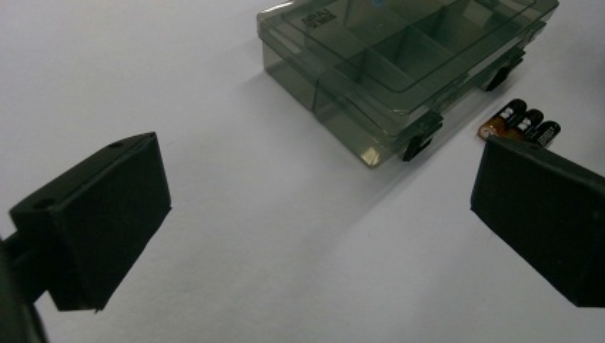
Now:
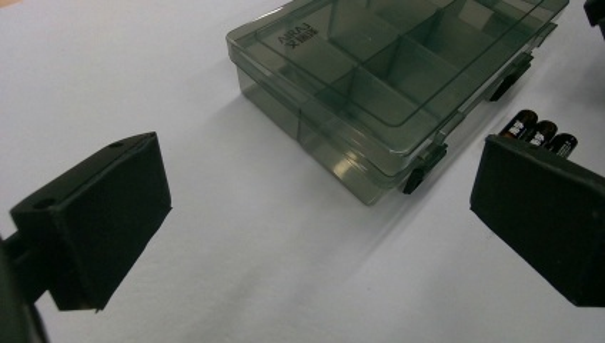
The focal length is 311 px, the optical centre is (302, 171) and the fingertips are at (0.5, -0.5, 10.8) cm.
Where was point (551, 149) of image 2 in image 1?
[536, 133]
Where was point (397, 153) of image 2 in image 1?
[398, 112]
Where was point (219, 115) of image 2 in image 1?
[242, 88]
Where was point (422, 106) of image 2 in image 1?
[421, 79]
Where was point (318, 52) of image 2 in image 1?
[336, 34]
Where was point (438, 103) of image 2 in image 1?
[435, 78]
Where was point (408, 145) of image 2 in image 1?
[408, 106]
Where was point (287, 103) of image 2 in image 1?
[307, 75]
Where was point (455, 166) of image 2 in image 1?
[451, 143]
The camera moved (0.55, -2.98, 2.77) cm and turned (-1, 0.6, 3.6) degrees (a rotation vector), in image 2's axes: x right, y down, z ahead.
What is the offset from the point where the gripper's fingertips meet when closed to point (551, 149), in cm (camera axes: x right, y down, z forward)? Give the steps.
In image 1: (536, 133)
Lens distortion: small
Without the rotation = (536, 133) rotated by (1, -0.6, -3.6) degrees = (529, 113)
Parallax in y = 113 - 149 = -36 px
Pixels from centre = 113 - 171 = -58 px
Depth = (focal length * move down - pixels from centre * move ahead) / parallax = (311 * (-2.98) - (-58) * 2.77) / (-36) = (-926.78 - (-160.66)) / (-36) = -766.12 / (-36) = 21.3 cm
Right of the camera ~ 17.3 cm
Down from the camera ~ -1.6 cm
From the fingertips = (right, down, depth) - fingertips = (17.3, -1.6, 21.3) - (0.5, -0.5, 10.8) = (16.8, -1.1, 10.5) cm
Would closing now pinch that exact spot? no
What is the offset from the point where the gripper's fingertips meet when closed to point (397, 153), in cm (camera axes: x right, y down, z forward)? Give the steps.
In image 1: (398, 112)
Lens distortion: small
Without the rotation = (398, 112) rotated by (1, -0.6, -3.6) degrees = (391, 101)
Parallax in y = 101 - 153 = -52 px
Pixels from centre = 101 - 171 = -70 px
Depth = (focal length * move down - pixels from centre * move ahead) / parallax = (311 * (-2.98) - (-70) * 2.77) / (-52) = (-926.78 - (-193.9)) / (-52) = -732.88 / (-52) = 14.1 cm
Right of the camera = (x - centre x) * depth / focal length = (397 - 302) * 14.1 / 311 = 4.3 cm
Down from the camera = (y - centre y) * depth / focal length = (153 - 171) * 14.1 / 311 = -0.8 cm
From the fingertips = (right, down, depth) - fingertips = (4.3, -0.8, 14.1) - (0.5, -0.5, 10.8) = (3.8, -0.3, 3.3) cm
Would closing now pinch that exact spot? no
